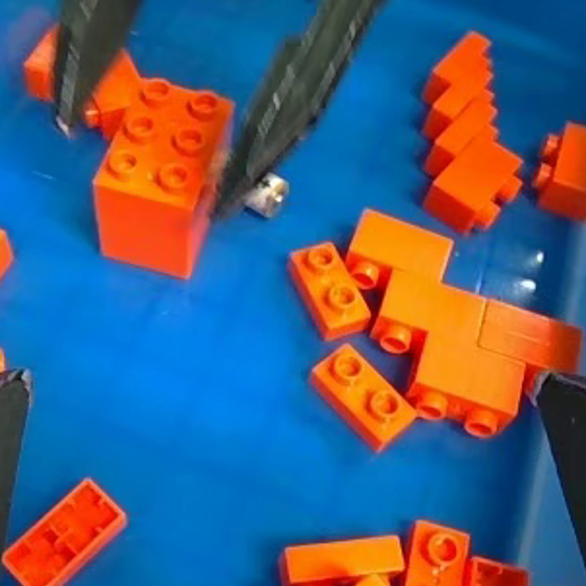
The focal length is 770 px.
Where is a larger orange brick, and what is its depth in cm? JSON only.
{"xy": [156, 177], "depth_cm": 20.8}
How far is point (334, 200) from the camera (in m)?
0.251
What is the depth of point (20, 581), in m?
0.177
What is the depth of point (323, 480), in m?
0.206
